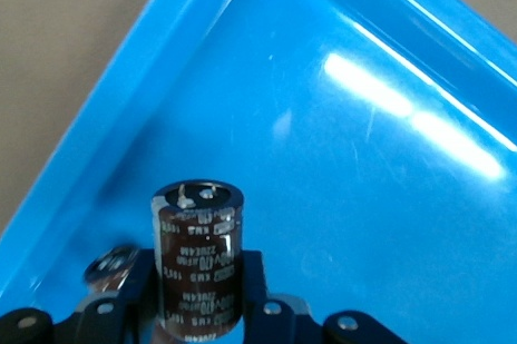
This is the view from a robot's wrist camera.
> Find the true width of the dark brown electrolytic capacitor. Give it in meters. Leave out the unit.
0.028
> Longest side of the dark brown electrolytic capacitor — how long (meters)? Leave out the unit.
0.053
